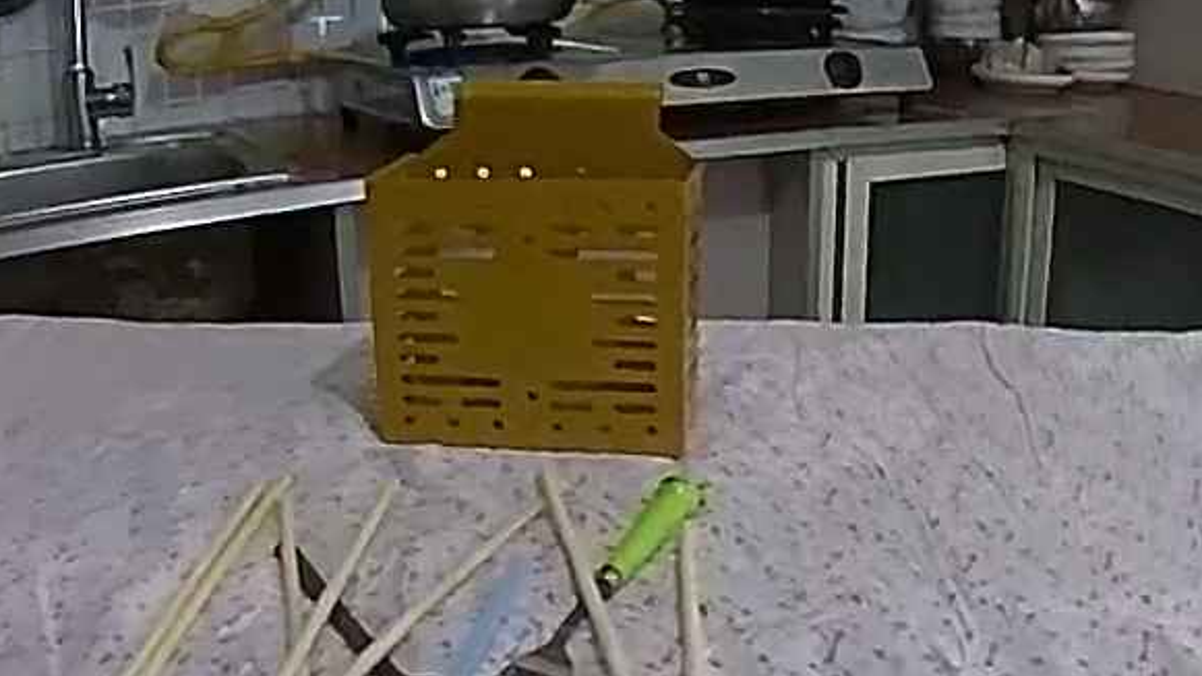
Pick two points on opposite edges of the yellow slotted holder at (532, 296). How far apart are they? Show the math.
Actual span ~ 15.8 cm
Edges: (366, 264), (699, 271)
Span in the image = sqrt((699 - 366)**2 + (271 - 264)**2) = 333 px
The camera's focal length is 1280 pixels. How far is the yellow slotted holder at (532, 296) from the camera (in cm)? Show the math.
Distance from the camera = focal length * actual span / span in the image = 1280 * 15.8 / 333 = 60.7 cm
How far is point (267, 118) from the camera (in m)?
1.669
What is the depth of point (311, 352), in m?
0.720
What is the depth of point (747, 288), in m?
1.619
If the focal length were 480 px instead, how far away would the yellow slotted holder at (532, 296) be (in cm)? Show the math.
Distance from the camera = focal length * actual span / span in the image = 480 * 15.8 / 333 = 22.8 cm
